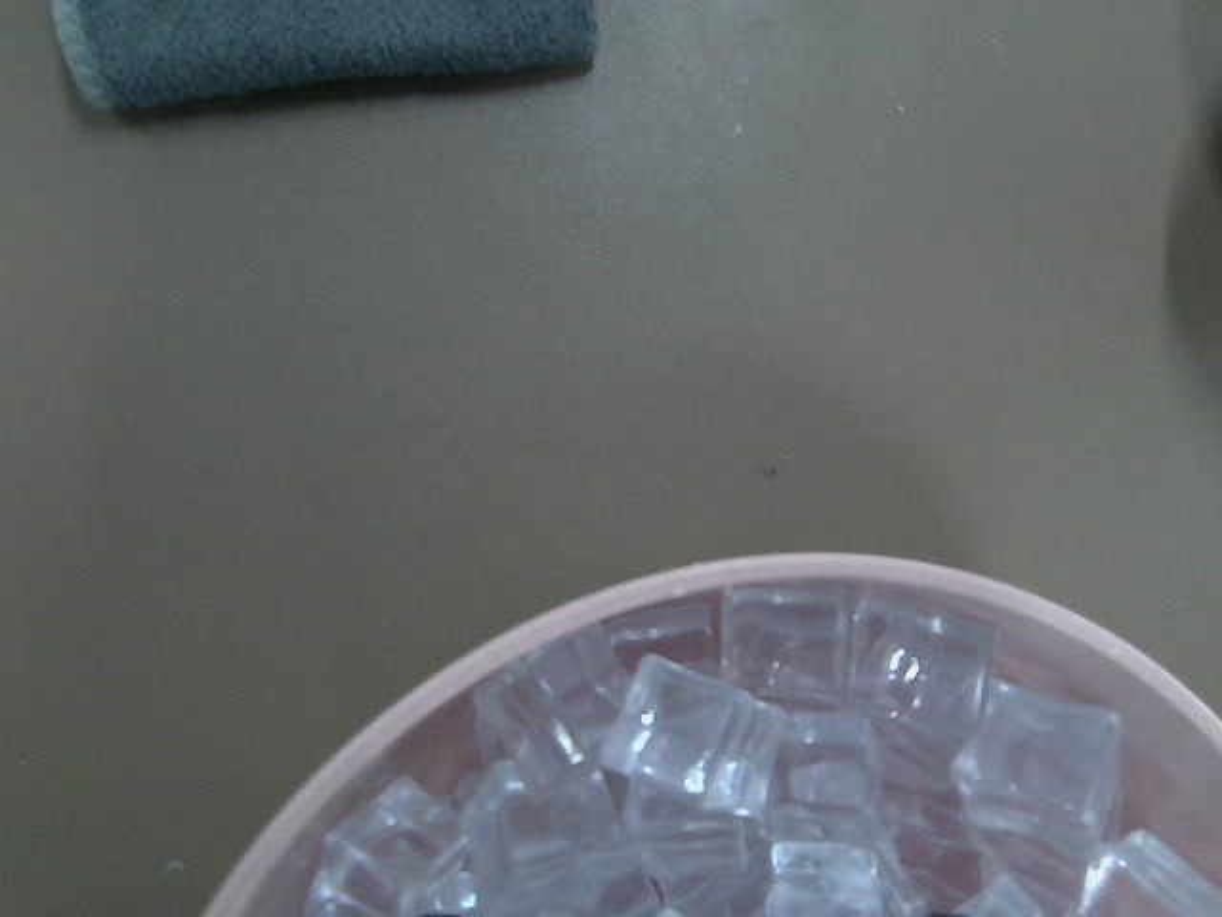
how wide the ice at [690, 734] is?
Around 0.030 m, I'd say.

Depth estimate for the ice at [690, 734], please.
Depth: 0.171 m.

